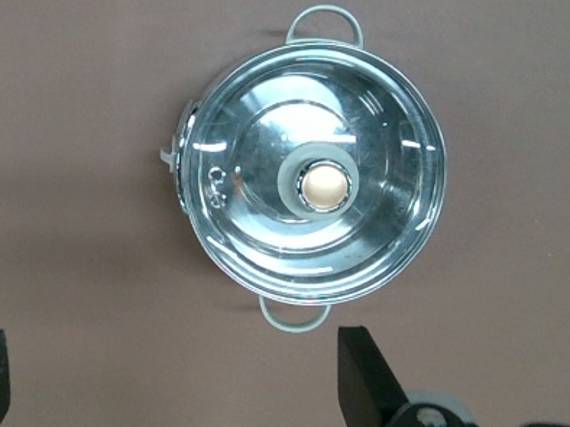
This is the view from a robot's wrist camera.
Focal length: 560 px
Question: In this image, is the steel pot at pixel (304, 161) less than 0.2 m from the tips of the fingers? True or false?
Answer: false

